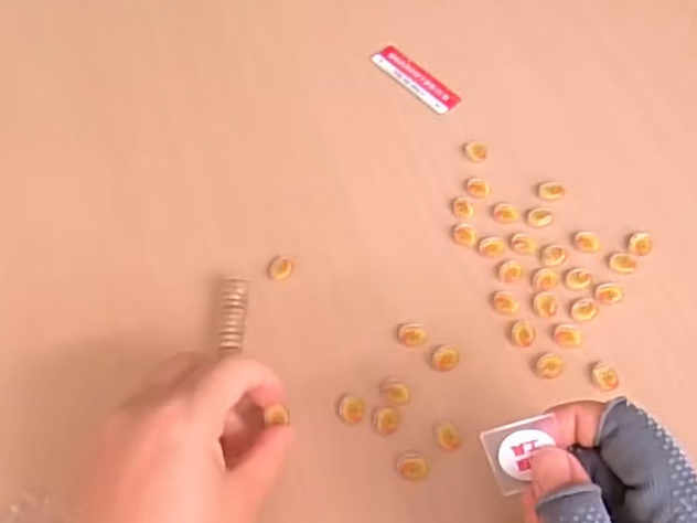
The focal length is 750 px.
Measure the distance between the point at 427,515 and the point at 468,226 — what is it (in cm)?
16.2

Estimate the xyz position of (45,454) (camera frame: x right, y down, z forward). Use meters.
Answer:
(-0.149, 0.095, 0.371)

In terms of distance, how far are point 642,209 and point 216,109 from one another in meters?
0.274

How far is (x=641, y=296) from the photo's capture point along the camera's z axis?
39.7 cm

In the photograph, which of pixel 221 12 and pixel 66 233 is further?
pixel 221 12

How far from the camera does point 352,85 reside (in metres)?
0.491

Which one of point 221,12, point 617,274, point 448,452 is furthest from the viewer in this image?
point 221,12

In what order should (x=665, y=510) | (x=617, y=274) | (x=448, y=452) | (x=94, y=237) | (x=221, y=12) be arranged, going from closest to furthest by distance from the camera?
(x=665, y=510) < (x=448, y=452) < (x=617, y=274) < (x=94, y=237) < (x=221, y=12)

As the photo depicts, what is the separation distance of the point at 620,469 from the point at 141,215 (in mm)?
308

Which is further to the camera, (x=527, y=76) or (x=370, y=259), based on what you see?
(x=527, y=76)

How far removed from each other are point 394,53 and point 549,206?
0.157m

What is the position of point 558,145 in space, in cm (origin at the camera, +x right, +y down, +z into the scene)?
(12.9, -7.2, 45.5)

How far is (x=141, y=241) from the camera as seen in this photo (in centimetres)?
44.4

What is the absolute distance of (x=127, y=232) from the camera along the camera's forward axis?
17.68 inches

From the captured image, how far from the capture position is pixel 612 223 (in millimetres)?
420

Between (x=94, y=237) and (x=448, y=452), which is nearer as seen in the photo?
(x=448, y=452)

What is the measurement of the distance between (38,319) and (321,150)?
7.53 inches

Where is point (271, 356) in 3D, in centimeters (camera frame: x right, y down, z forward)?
(-4.0, 5.0, 39.0)

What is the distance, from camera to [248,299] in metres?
0.410

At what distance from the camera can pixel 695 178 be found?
436 millimetres

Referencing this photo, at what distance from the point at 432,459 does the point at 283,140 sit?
0.221m

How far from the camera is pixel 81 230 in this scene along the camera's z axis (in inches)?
17.80

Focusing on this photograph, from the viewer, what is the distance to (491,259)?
0.414 m
